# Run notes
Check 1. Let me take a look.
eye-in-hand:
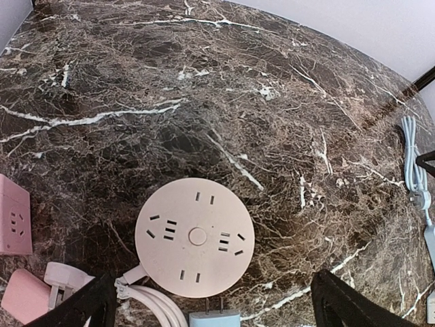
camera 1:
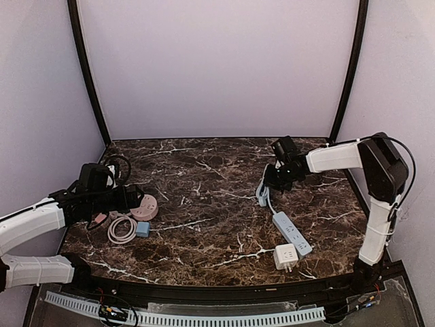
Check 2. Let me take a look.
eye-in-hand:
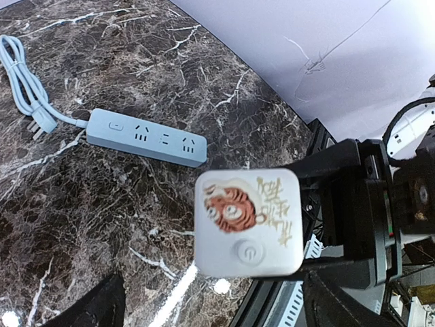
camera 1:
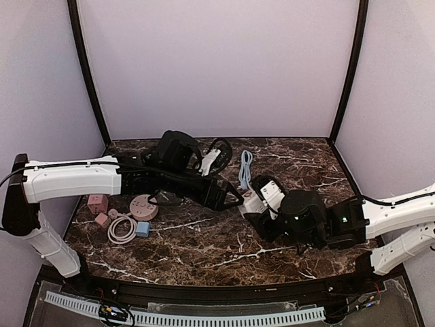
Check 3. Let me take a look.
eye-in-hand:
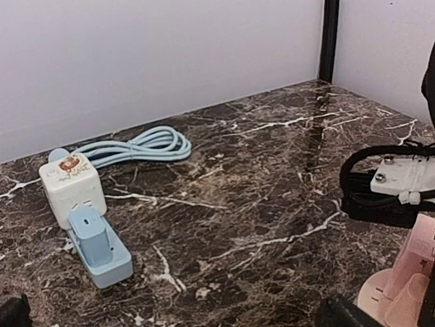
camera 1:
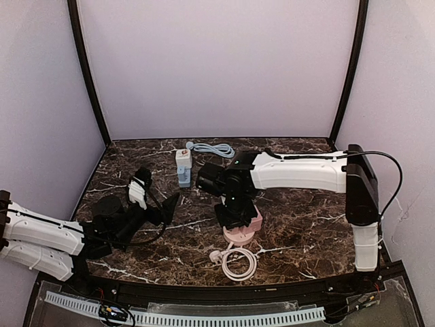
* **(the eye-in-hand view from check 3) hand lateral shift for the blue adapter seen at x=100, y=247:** 68 millimeters to the left
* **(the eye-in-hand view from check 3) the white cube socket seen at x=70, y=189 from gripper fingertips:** 262 millimeters
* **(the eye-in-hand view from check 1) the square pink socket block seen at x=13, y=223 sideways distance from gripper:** 159 millimeters to the left
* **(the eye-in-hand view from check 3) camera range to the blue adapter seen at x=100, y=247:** 297 millimeters
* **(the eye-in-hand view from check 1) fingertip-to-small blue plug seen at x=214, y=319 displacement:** 0 millimeters to the left, 93 millimeters down, 34 millimeters forward
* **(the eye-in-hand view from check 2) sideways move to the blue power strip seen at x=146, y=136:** 91 millimeters to the left
